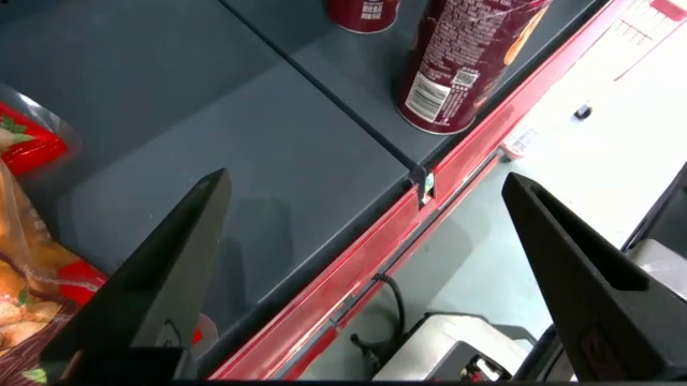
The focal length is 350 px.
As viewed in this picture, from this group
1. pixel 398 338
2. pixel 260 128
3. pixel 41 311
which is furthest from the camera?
pixel 398 338

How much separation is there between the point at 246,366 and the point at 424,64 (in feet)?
0.69

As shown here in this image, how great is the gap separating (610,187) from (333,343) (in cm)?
135.1

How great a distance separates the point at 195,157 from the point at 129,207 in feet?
0.17

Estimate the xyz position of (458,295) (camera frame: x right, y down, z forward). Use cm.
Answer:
(39.2, 31.7, 120.0)

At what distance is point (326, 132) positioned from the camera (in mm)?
256

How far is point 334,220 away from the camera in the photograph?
0.739 ft

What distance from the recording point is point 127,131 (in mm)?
237

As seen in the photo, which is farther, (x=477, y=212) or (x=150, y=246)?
(x=477, y=212)

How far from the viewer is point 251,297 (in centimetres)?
20.0

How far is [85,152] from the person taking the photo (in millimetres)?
227

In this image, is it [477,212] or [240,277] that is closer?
[240,277]

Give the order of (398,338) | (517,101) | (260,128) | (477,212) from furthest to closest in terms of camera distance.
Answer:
(477,212)
(398,338)
(517,101)
(260,128)

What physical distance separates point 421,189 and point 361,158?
49 millimetres

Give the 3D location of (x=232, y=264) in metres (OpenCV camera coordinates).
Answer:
(-0.064, 0.037, 0.207)

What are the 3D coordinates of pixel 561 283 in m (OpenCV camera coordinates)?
(0.060, 0.022, 0.097)

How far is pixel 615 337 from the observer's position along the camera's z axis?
78mm

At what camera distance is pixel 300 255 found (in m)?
0.21

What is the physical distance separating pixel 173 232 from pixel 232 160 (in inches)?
5.95

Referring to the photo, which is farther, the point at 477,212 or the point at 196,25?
the point at 477,212

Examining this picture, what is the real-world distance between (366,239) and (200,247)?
0.14m

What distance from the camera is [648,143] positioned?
65.33 inches

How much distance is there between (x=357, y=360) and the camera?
1.02 metres
